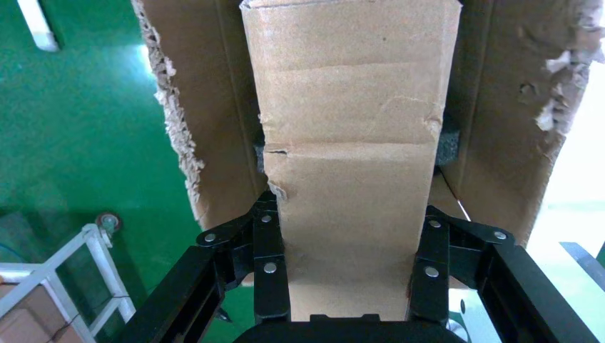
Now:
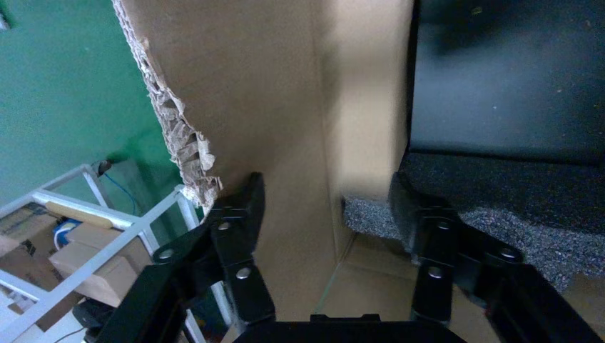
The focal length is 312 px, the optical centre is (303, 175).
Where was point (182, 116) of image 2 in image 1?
[158, 45]
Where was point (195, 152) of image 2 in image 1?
[164, 69]
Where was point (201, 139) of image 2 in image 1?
[167, 60]
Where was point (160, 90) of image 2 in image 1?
[148, 28]
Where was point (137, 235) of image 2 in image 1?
[39, 283]
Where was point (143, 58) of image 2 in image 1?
[140, 10]
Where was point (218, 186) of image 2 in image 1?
[175, 94]
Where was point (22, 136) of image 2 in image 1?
out of view
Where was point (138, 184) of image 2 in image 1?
[30, 238]
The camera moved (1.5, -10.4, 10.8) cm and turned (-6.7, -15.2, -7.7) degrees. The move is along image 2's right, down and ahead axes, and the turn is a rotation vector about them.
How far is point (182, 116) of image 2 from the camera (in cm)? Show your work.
Same point in image 1: (158, 45)
Lens distortion: small
With the camera's turn undone = (158, 45) rotated by (6.7, 15.2, 7.7) degrees = (264, -1)
Parallax in y = -1 - 116 = -117 px
Pixels from centre = -1 - 175 = -176 px
Depth = (focal length × move down - pixels from centre × move ahead) / parallax = (312 × (-10.4) - (-176) × 10.8) / (-117) = (-3244.8 - (-1900.8)) / (-117) = -1344 / (-117) = 11.5 cm
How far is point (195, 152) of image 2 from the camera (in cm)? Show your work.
Same point in image 1: (164, 69)
Lens distortion: small
With the camera's turn undone = (164, 69) rotated by (6.7, 15.2, 7.7) degrees = (267, 24)
Parallax in y = 24 - 152 = -128 px
Pixels from centre = 24 - 175 = -151 px
Depth = (focal length × move down - pixels from centre × move ahead) / parallax = (312 × (-10.4) - (-151) × 10.8) / (-128) = (-3244.8 - (-1630.8)) / (-128) = -1614 / (-128) = 12.6 cm
